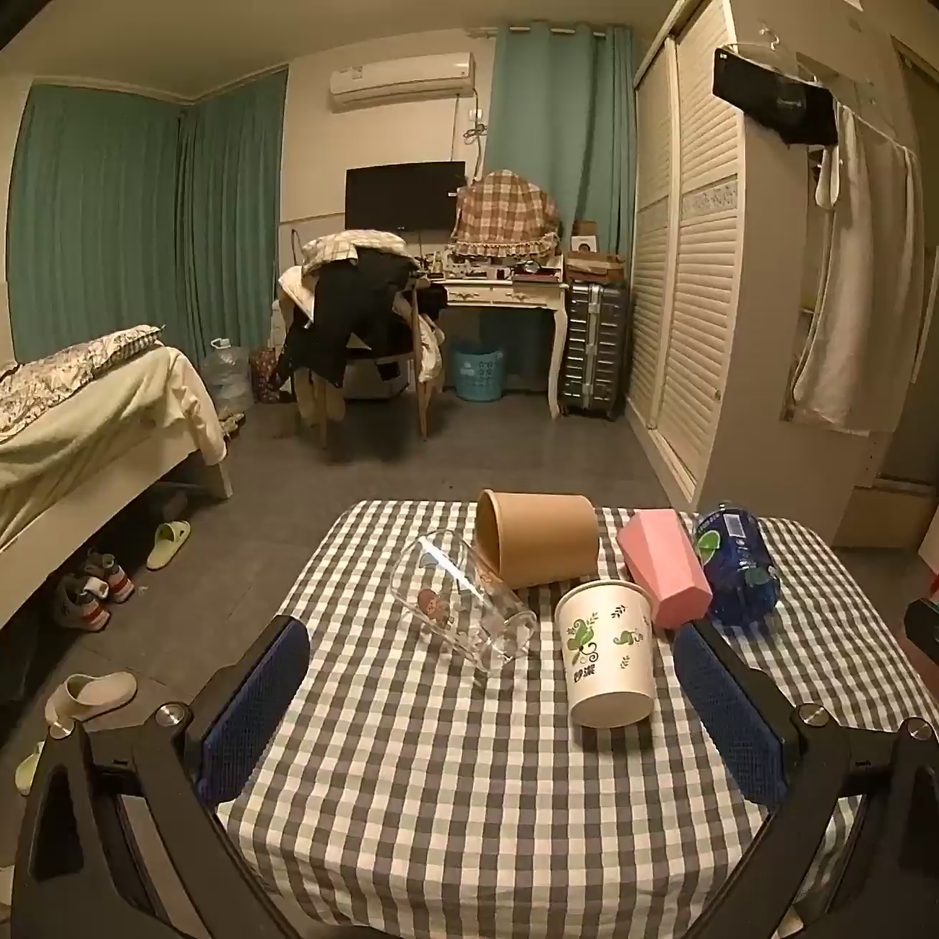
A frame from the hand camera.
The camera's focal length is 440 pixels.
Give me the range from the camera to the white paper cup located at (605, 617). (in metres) That's 0.269 m.
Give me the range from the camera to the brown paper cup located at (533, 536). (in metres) That's 0.344 m.
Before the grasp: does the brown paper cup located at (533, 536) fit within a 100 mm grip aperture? Yes
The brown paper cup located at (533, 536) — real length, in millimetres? Estimated 111 mm.
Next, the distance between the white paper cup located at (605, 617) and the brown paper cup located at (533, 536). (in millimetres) Close to 96 mm.
